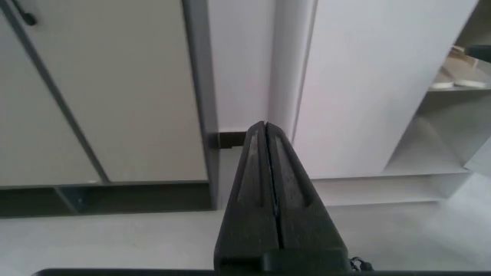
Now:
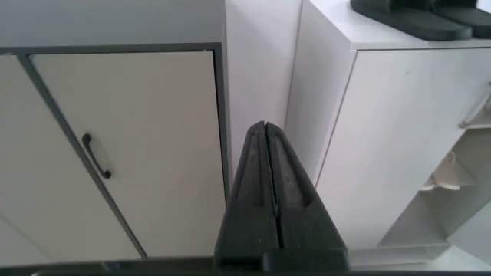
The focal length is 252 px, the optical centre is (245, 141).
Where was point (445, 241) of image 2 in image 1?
[463, 167]
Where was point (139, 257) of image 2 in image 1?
[99, 180]
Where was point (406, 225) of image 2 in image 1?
[416, 152]
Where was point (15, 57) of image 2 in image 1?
out of view
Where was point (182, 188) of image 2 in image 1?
[136, 52]
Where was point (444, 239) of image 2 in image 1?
[461, 166]
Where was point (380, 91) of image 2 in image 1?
out of view
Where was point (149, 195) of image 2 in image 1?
[95, 66]
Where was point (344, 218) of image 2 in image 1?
[343, 121]
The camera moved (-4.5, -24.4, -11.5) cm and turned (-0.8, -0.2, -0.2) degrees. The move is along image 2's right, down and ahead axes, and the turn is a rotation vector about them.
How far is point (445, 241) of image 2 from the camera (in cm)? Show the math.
Same point in image 1: (463, 167)
Lens distortion: small
With the camera's turn undone = (463, 167) rotated by (0.8, 0.2, 0.2) degrees = (464, 164)
Disparity in y = 164 − 241 = -77 px
Pixels from centre = 164 − 141 = 23 px
Depth = (focal length × move down − pixels from centre × move ahead) ÷ disparity = (252 × (-24.4) − 23 × (-11.5)) ÷ (-77) = (-6148.8 − (-264.5)) ÷ (-77) = -5884.3 ÷ (-77) = 76.4 cm
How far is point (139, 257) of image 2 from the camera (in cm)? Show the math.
Same point in image 1: (99, 180)
Lens distortion: small
With the camera's turn undone = (99, 180) rotated by (0.8, 0.2, 0.2) degrees = (100, 176)
Disparity in y = 176 − 257 = -81 px
Pixels from centre = 176 − 141 = 35 px
Depth = (focal length × move down − pixels from centre × move ahead) ÷ disparity = (252 × (-24.4) − 35 × (-11.5)) ÷ (-81) = (-6148.8 − (-402.5)) ÷ (-81) = -5746.3 ÷ (-81) = 70.9 cm
